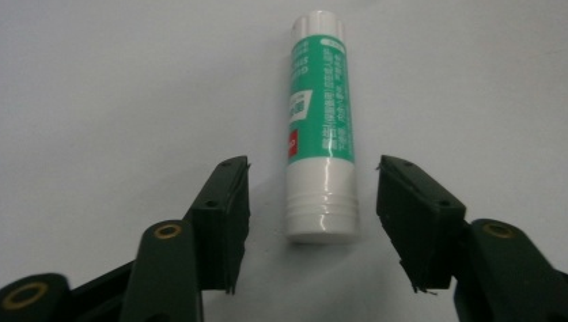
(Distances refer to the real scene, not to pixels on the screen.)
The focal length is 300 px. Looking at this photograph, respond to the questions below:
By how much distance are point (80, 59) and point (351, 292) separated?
16.4cm

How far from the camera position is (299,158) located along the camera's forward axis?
0.106 meters

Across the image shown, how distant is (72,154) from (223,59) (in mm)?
80

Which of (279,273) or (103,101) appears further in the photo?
(103,101)

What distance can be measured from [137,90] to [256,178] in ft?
0.237

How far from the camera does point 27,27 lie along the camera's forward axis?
0.152 meters

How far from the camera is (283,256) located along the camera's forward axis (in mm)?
112

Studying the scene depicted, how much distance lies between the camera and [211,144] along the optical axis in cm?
12.9

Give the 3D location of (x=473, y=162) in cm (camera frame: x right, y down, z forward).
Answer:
(8.4, 0.1, 13.0)

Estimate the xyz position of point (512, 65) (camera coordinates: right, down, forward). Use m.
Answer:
(0.120, -0.050, 0.153)

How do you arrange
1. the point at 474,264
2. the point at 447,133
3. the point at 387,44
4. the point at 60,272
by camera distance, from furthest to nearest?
the point at 387,44
the point at 447,133
the point at 60,272
the point at 474,264

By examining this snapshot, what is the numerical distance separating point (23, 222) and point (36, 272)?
21mm

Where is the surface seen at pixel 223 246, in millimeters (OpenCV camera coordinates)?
(-14, 20, 69)

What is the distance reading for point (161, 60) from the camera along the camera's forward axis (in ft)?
0.481

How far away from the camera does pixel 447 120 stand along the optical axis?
0.138 meters

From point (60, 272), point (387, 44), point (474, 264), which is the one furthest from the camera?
point (387, 44)

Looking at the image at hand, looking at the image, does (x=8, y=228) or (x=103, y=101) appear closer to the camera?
(x=8, y=228)

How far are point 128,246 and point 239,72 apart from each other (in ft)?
0.299

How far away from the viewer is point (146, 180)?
122 mm

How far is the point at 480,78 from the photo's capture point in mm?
149

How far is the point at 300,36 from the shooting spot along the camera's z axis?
12.5 centimetres

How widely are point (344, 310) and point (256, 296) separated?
3.2 cm

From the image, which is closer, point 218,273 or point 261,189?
point 218,273
